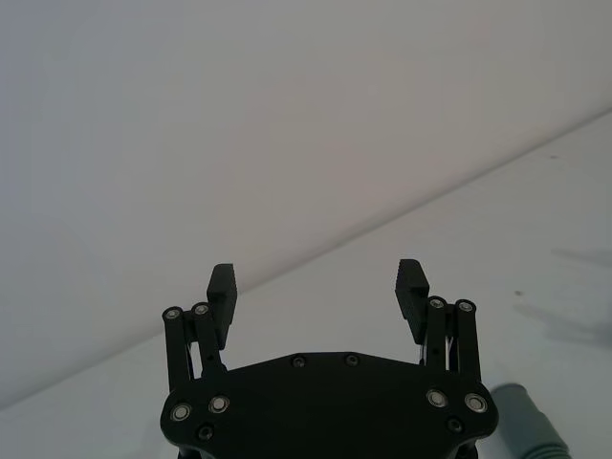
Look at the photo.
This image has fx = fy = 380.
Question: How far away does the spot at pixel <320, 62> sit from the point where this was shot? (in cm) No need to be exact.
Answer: 33 centimetres

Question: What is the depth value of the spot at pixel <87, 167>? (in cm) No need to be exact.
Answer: 27 centimetres

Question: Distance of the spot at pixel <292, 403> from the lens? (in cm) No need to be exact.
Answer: 9 centimetres

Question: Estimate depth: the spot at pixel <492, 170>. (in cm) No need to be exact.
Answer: 50 centimetres

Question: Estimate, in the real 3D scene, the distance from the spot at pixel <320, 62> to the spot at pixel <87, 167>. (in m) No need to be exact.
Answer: 0.21 metres

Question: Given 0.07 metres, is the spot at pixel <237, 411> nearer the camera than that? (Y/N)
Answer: N

